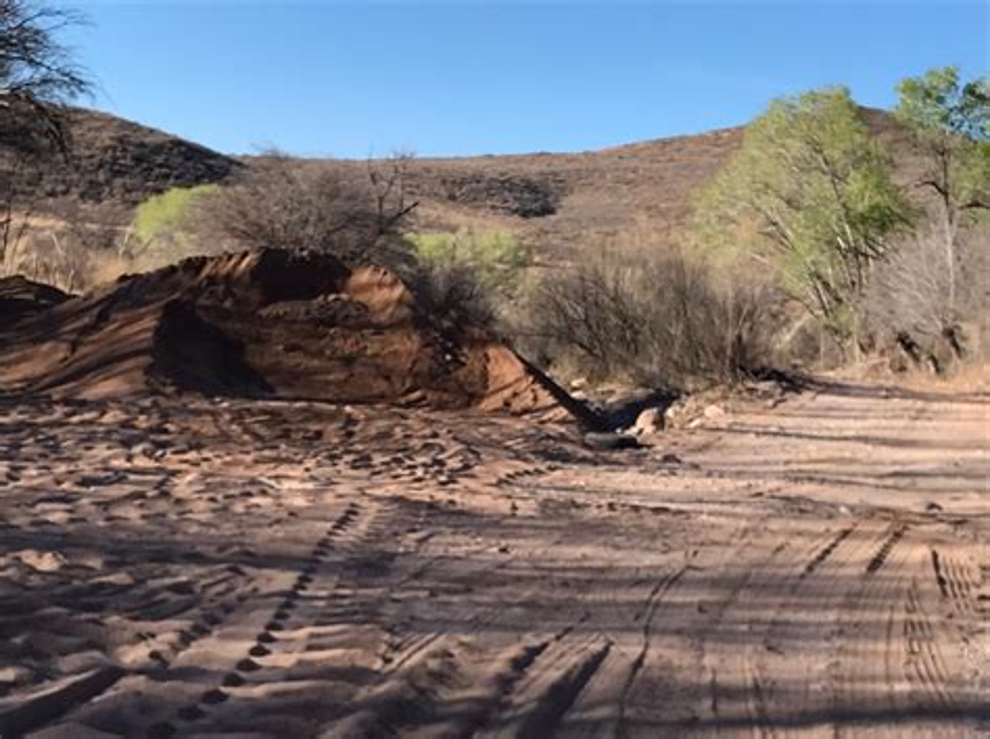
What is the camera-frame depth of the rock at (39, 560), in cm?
652.7
